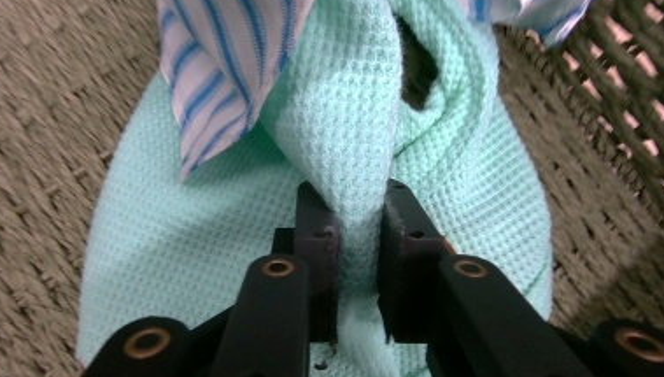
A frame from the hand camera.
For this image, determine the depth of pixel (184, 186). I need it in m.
It's 0.102 metres away.
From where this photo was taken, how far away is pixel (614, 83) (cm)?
About 12.9 centimetres from the camera.
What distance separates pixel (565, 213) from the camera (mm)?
Roughly 144 millimetres.
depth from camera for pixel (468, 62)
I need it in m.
0.110 metres or so.
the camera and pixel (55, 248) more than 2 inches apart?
Yep
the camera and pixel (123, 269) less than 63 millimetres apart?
Nope
